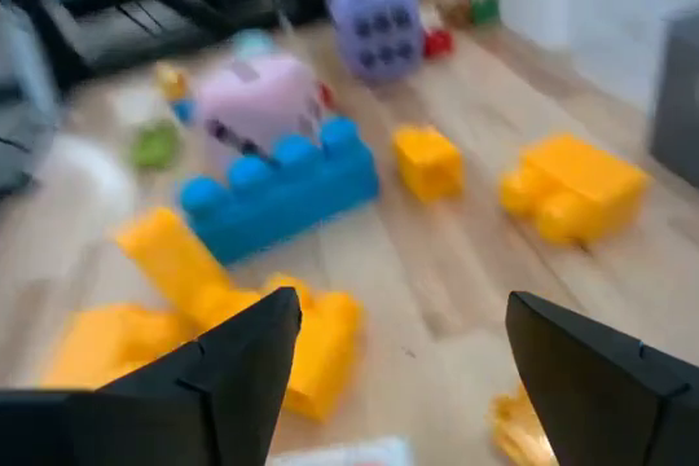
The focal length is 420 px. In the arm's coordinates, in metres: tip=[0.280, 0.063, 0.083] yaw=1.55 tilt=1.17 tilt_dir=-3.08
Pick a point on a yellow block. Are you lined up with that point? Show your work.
Yellow block: pixel (575, 188)
Spot straight below the gripper: (435, 448)
Offset right in the picture: about 0.095 m
Offset up in the picture: about 0.121 m
Picture right, in the arm's axes = (cos(yaw), sin(yaw)) = (cos(1.55), sin(1.55)) = (0.021, 1.000)
Picture up, in the arm's axes = (-sin(yaw), cos(yaw)) = (-1.000, 0.021)
Move = offset right * picture right + offset up * picture up = 0.095 * (0.021, 1.000) + 0.121 * (-1.000, 0.021) = (-0.119, 0.098) m
New position = tip + move = (0.280, 0.063) + (-0.119, 0.098) = (0.161, 0.161) m
Length of the move = sqrt((-0.119)^2 + 0.098^2) = 0.154 m
Lined up (within 0.02 m)? 0.154 >= 0.02, so no
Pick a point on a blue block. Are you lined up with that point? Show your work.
Blue block: pixel (288, 193)
Spot straight below the gripper: (435, 448)
Offset right in the picture: about -0.073 m
Offset up in the picture: about 0.148 m
Picture right, in the arm's axes = (cos(yaw), sin(yaw)) = (cos(1.55), sin(1.55)) = (0.021, 1.000)
Picture up, in the arm's axes = (-sin(yaw), cos(yaw)) = (-1.000, 0.021)
Move = offset right * picture right + offset up * picture up = -0.073 * (0.021, 1.000) + 0.148 * (-1.000, 0.021) = (-0.150, -0.070) m
New position = tip + move = (0.280, 0.063) + (-0.150, -0.070) = (0.130, -0.007) m
Length of the move = sqrt((-0.150)^2 + (-0.070)^2) = 0.166 m
Lined up (within 0.02 m)? 0.166 >= 0.02, so no
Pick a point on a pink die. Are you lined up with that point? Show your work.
Pink die: pixel (258, 96)
Spot straight below the gripper: (435, 448)
Offset right in the picture: about -0.091 m
Offset up in the picture: about 0.212 m
Picture right, in the arm's axes = (cos(yaw), sin(yaw)) = (cos(1.55), sin(1.55)) = (0.021, 1.000)
Picture up, in the arm's axes = (-sin(yaw), cos(yaw)) = (-1.000, 0.021)
Move = offset right * picture right + offset up * picture up = -0.091 * (0.021, 1.000) + 0.212 * (-1.000, 0.021) = (-0.214, -0.087) m
New position = tip + move = (0.280, 0.063) + (-0.214, -0.087) = (0.066, -0.024) m
Length of the move = sqrt((-0.214)^2 + (-0.087)^2) = 0.231 m
Lined up (within 0.02 m)? 0.231 >= 0.02, so no
